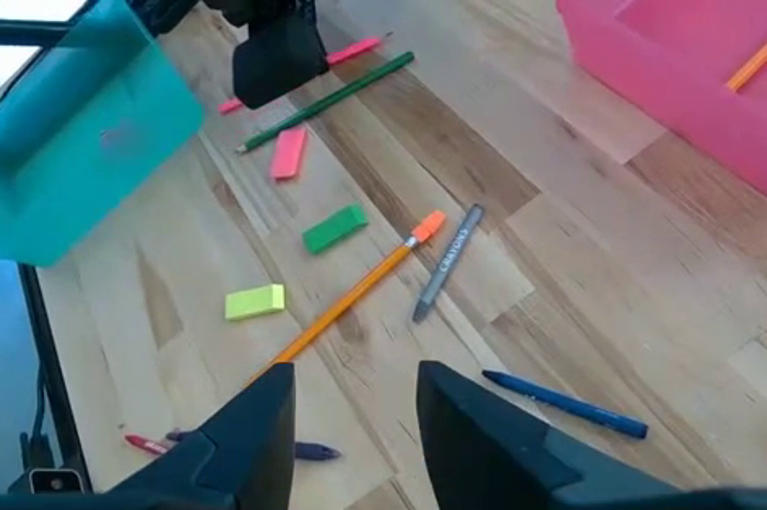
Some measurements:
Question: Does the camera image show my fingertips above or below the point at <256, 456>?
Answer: above

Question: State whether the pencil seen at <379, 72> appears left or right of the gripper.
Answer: right

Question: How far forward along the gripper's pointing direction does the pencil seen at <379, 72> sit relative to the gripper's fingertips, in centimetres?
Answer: 37.0 centimetres

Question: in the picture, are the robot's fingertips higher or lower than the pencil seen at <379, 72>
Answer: lower

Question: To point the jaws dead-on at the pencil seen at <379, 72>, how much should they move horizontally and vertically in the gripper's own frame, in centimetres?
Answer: right by 4.3 centimetres and up by 7.5 centimetres

